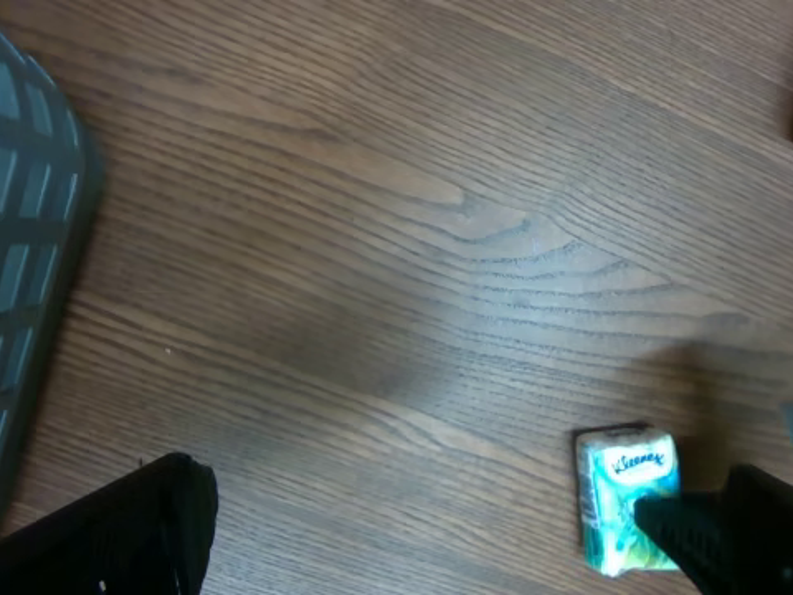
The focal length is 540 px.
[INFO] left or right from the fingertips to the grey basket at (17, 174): Left
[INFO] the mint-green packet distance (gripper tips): 21.6cm
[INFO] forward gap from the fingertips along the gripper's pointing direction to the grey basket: 11.4cm
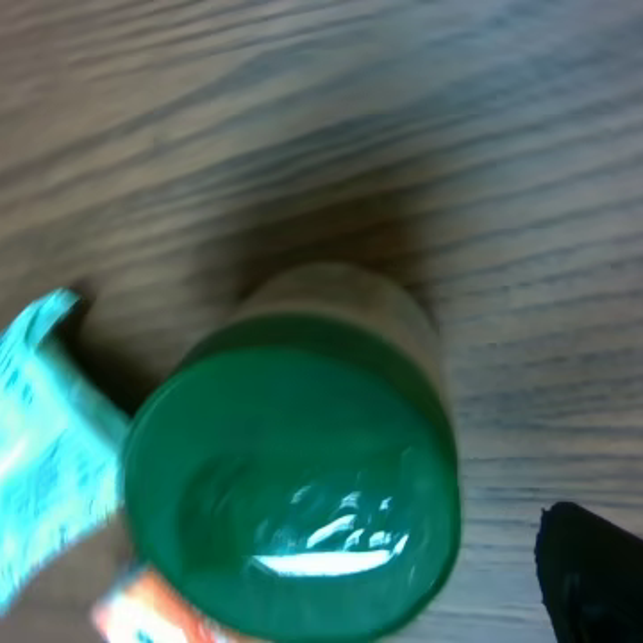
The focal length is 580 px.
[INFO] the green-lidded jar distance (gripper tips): 0.7cm
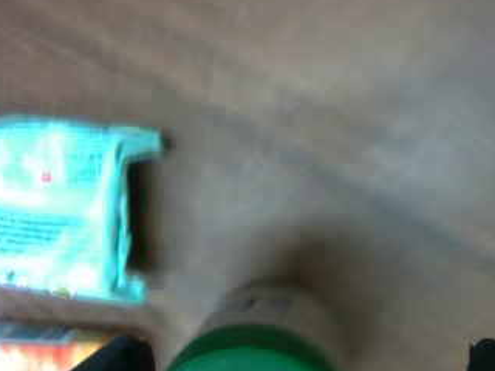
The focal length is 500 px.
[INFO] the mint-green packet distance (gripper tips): 17.0cm
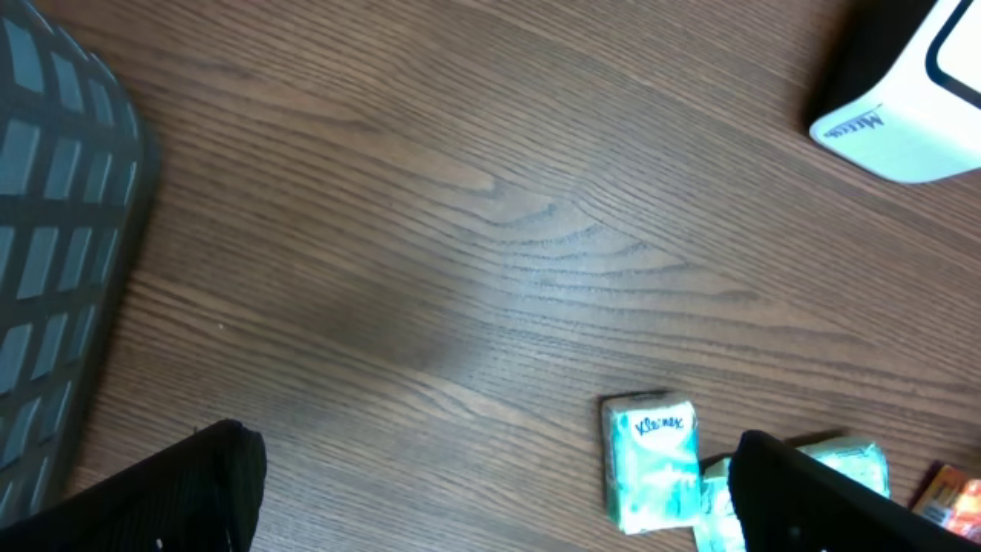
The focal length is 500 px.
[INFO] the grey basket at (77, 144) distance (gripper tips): 19.3cm
